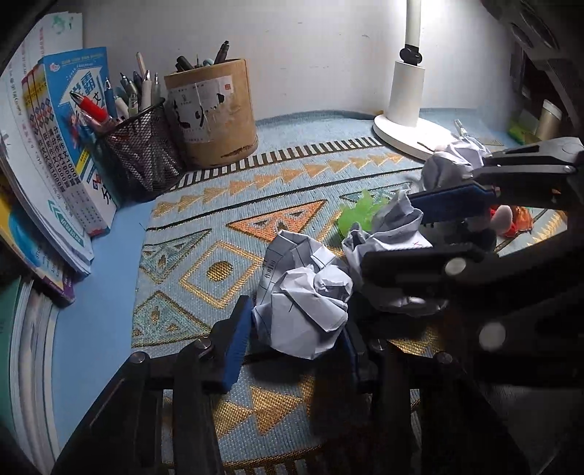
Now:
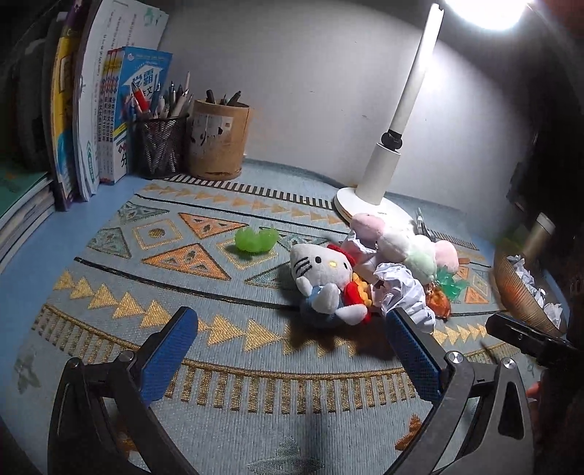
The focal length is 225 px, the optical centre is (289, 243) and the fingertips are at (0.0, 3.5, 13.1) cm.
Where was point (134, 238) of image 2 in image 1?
[194, 296]
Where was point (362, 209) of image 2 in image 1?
[410, 135]
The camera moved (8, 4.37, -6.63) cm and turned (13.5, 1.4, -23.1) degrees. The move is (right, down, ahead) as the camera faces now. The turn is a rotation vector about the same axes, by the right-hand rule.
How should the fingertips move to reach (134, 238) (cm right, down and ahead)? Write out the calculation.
In image 1: (194, 296)
Lens distortion: large, but it has little effect on this depth
With the camera's turn undone = (194, 296) rotated by (-13.5, -1.4, 23.1) degrees = (156, 308)
Parallax in y = 308 - 238 = 70 px
Pixels from centre = 308 - 243 = 65 px
Depth = (focal length · move down - pixels from centre · move ahead) / parallax = (225 · 4.37 - 65 · (-6.63)) / 70 = (983.25 - (-430.95)) / 70 = 1414.2 / 70 = 20.2 cm
Right of the camera ≈ -16.8 cm
Down from the camera ≈ -0.6 cm
From the fingertips = (right, down, depth) - fingertips = (-16.8, -0.6, 20.2) - (0.0, 3.5, 13.1) = (-16.8, -4.1, 7.1) cm
Is that point where the fingertips would close? no
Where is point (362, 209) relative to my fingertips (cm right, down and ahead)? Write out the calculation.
In image 1: (410, 135)
Lens distortion: too large to triangulate
Estimated depth ≈ 34.5 cm
Right of the camera ≈ 11.8 cm
Down from the camera ≈ -5.6 cm
From the fingertips = (right, down, depth) - fingertips = (11.8, -5.6, 34.5) - (0.0, 3.5, 13.1) = (11.8, -9.1, 21.4) cm
Is that point where the fingertips would close? no
